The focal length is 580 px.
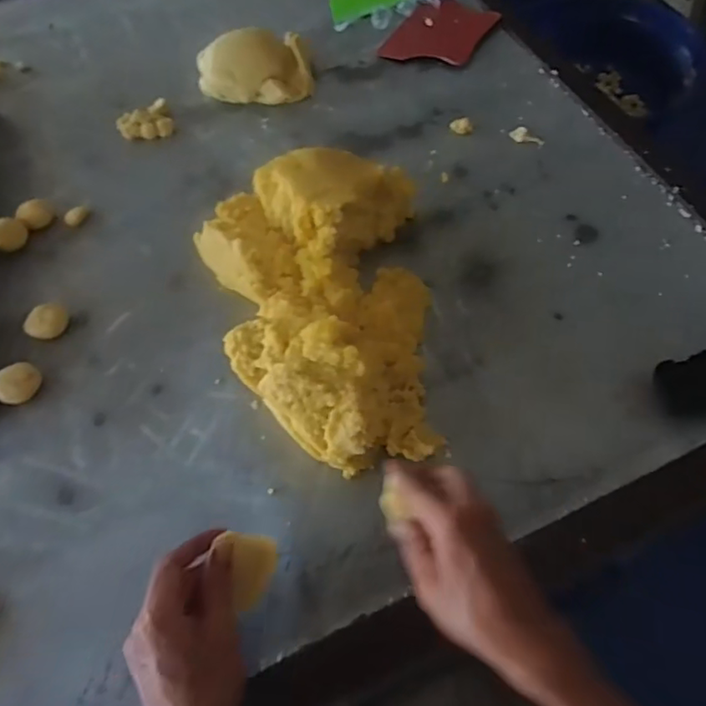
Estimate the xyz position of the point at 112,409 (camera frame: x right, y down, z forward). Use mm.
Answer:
(-223, 49, 587)

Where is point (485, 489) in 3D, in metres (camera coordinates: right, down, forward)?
(0.114, 0.111, 0.496)

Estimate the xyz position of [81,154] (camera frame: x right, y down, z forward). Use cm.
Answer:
(-35.1, -26.5, 77.5)

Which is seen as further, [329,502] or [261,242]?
[261,242]

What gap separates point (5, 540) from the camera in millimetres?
547

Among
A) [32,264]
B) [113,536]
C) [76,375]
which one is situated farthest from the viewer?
[32,264]

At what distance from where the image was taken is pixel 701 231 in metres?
0.60

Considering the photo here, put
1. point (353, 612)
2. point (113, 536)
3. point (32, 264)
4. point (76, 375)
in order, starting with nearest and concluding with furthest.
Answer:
point (353, 612) < point (113, 536) < point (76, 375) < point (32, 264)

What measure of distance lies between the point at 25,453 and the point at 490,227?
1.655 feet

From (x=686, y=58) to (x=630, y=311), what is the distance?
82.0 cm

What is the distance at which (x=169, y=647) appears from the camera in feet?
1.30

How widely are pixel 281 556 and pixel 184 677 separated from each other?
12.1 cm

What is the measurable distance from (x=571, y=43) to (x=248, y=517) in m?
1.29

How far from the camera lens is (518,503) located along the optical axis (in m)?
0.50

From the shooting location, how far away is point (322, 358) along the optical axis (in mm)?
492

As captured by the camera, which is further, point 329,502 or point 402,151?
point 402,151

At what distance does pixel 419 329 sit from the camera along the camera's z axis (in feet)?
1.88

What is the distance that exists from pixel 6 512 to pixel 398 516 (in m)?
0.35

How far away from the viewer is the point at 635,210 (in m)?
0.62

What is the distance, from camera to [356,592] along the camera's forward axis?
0.48 meters

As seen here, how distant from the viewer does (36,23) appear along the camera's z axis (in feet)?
2.97

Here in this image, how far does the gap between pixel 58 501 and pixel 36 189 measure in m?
0.41

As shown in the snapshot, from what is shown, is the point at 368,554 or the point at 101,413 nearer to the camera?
the point at 368,554
